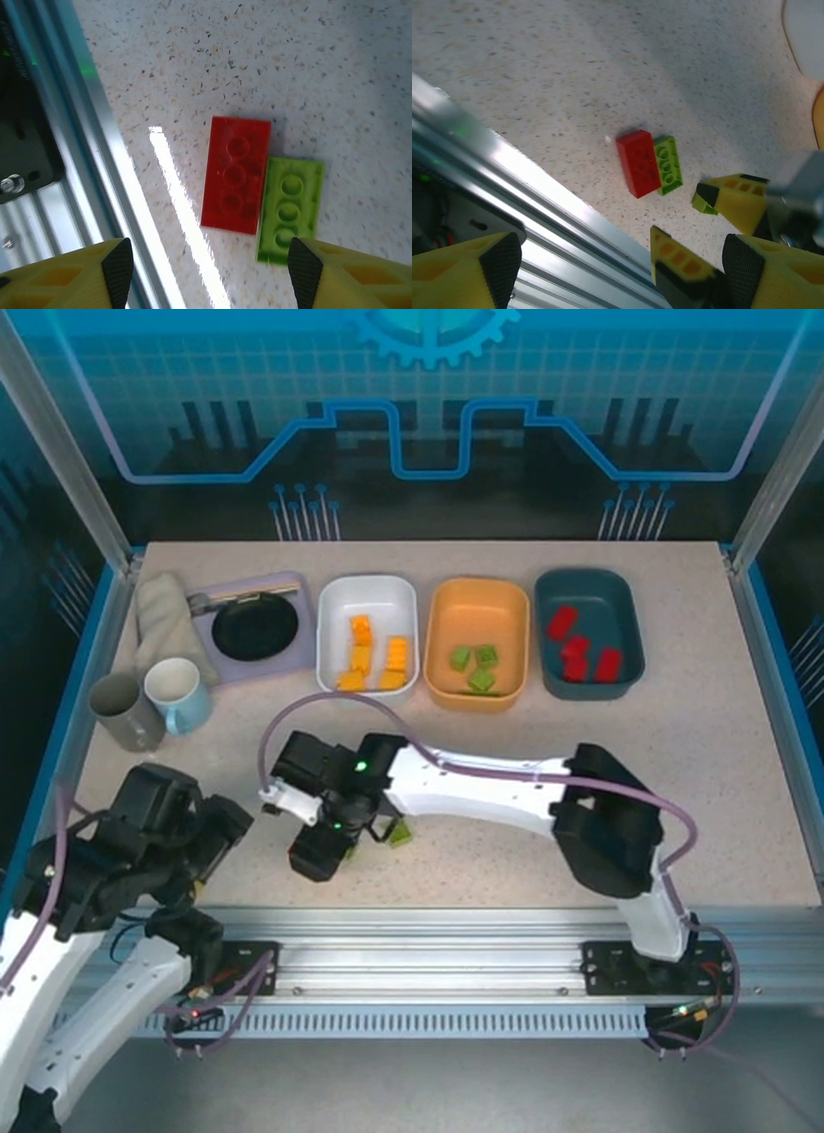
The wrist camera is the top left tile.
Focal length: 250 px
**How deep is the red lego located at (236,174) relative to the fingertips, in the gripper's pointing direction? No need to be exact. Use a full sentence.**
In the pointing direction, the distance still to close between the jaws and the red lego located at (236,174) is 5 centimetres.

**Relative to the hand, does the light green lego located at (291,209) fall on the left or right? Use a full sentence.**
To reach the light green lego located at (291,209), the hand has to go right.

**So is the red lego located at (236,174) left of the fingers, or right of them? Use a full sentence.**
Measured against the claw, the red lego located at (236,174) lies right.

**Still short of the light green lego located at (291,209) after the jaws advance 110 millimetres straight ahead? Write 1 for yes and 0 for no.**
0

